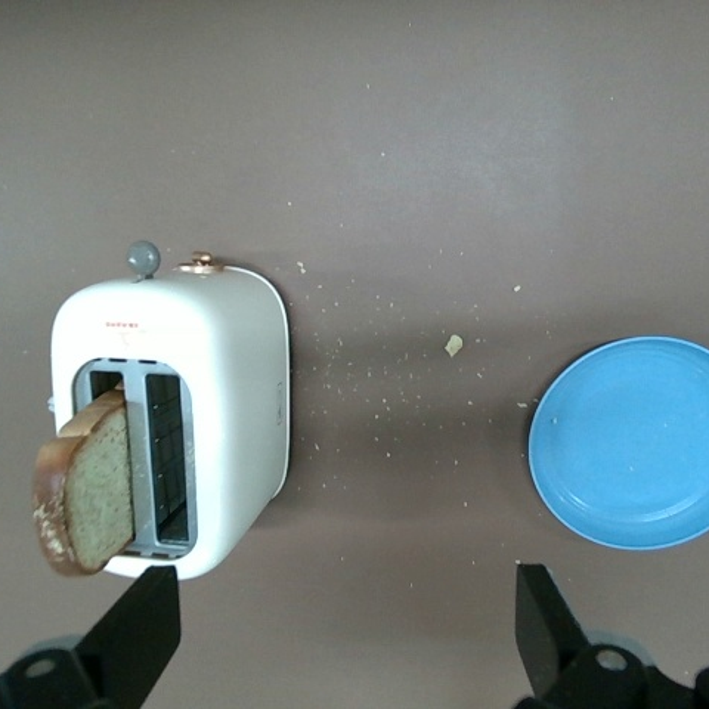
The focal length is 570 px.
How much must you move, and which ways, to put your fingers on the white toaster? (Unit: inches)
left by 4.7; up by 2.3; forward by 8.7
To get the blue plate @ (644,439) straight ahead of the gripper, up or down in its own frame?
down
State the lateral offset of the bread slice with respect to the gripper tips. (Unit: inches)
left by 7.2
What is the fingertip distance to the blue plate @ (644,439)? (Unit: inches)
16.8
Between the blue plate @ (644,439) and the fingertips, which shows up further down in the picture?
the fingertips
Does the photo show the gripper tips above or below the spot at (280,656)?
above
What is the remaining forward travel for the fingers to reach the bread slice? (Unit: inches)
7.5
